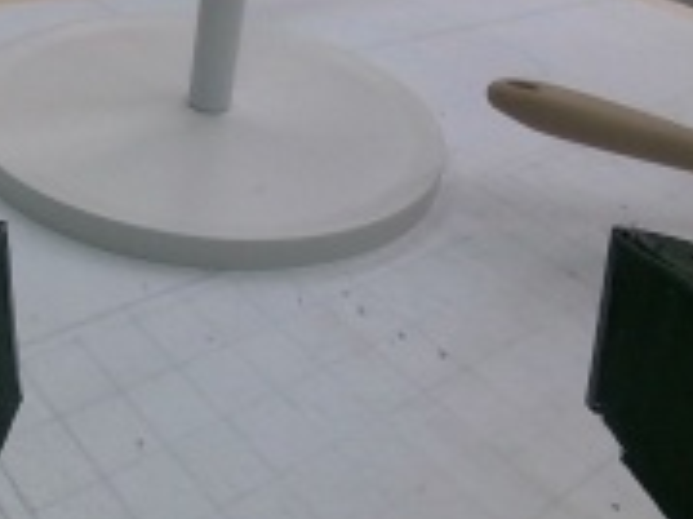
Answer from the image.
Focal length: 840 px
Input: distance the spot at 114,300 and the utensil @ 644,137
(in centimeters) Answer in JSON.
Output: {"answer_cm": 19.9}
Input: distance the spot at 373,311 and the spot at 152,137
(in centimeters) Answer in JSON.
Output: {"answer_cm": 11.9}
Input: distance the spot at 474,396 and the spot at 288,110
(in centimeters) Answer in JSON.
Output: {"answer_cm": 16.8}
